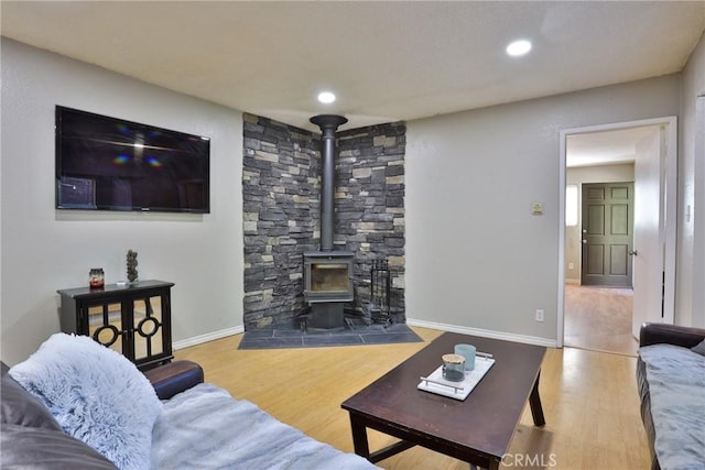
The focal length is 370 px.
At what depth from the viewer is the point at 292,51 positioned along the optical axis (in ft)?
8.50

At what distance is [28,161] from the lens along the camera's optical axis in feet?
8.29

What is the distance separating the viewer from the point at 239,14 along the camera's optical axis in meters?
2.15

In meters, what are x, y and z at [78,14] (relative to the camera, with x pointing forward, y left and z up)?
(2.16, 1.60, 1.29)

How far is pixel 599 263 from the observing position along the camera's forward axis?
23.4ft

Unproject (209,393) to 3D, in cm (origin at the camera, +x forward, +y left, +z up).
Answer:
(145, 56, -62)

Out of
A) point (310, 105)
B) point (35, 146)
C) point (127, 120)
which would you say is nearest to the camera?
point (35, 146)

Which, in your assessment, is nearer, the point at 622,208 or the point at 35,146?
the point at 35,146

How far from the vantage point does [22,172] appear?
2.50 m

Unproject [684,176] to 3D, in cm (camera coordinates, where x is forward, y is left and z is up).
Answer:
(281, -252, 44)

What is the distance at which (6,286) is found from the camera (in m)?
2.44

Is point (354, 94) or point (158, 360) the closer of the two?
point (158, 360)

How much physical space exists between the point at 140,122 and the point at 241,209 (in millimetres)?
1234

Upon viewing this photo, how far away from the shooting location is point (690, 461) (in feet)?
3.55

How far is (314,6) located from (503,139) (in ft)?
7.90

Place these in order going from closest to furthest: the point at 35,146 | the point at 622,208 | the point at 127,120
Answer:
the point at 35,146, the point at 127,120, the point at 622,208

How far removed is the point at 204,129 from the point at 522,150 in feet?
10.2

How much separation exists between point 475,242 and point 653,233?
1.50 m

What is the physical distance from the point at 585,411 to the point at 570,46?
7.80ft

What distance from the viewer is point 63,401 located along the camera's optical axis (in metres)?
0.96

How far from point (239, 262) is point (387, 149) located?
83.9 inches

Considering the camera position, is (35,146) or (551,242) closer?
(35,146)

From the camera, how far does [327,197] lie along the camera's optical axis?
4391 millimetres
